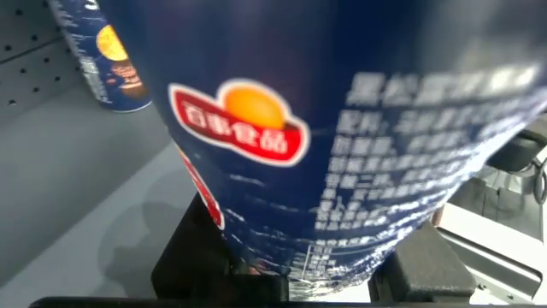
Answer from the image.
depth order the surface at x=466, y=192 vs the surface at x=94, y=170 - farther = the surface at x=466, y=192
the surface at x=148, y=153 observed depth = 28.4cm
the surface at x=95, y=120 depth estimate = 30.0cm
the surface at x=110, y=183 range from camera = 25.6cm
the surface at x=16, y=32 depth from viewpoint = 26.1cm
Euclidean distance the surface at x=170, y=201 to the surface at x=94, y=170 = 8.1cm
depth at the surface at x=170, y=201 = 25.4cm
